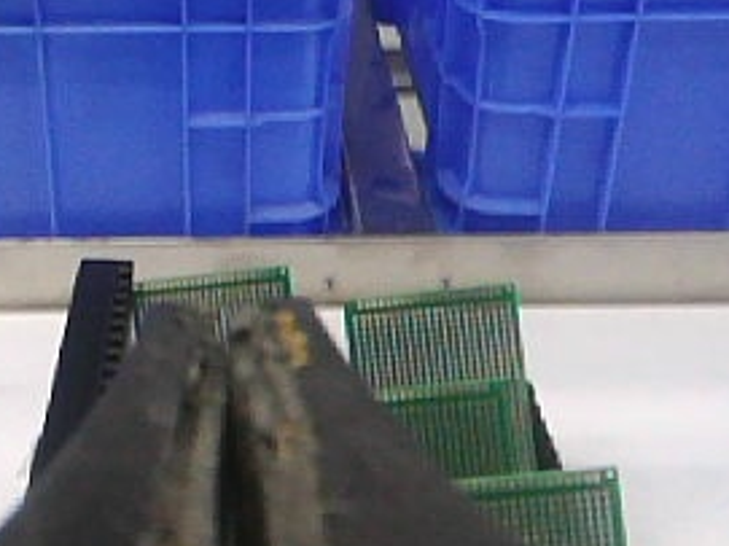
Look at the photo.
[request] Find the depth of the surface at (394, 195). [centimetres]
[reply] 67.8 centimetres
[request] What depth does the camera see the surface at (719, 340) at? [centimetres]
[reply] 65.1 centimetres
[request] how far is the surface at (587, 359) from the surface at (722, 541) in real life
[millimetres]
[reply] 124 millimetres
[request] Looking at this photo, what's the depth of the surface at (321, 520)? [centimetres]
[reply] 8.5 centimetres
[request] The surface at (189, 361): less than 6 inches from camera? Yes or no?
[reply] Yes
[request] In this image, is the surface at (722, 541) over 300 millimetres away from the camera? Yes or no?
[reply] Yes
